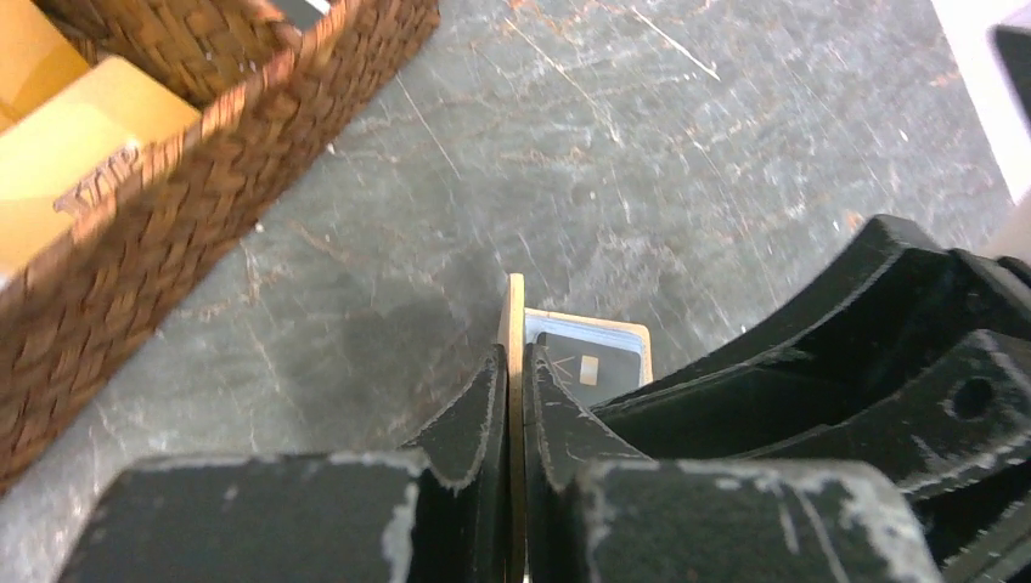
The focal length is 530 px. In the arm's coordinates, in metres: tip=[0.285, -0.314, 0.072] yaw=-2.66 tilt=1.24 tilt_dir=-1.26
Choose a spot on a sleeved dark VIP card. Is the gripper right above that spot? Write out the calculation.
Sleeved dark VIP card: at (596, 367)
Where the gripper would land: (449, 385)
Error right in the picture ≈ 0.054 m
Error up in the picture ≈ 0.008 m
Picture right, in the arm's axes = (cos(yaw), sin(yaw)) = (cos(-2.66), sin(-2.66)) = (-0.886, -0.463)
Picture up, in the arm's axes = (-sin(yaw), cos(yaw)) = (0.463, -0.886)
Move = error right * picture right + error up * picture up = 0.054 * (-0.886, -0.463) + 0.008 * (0.463, -0.886) = (-0.044, -0.032) m
Target = tip + move = (0.285, -0.314) + (-0.044, -0.032) = (0.241, -0.346) m
Distance to move = sqrt((-0.044)^2 + (-0.032)^2) = 0.054 m
Lined up (within 0.02 m)? 0.054 >= 0.02, so no
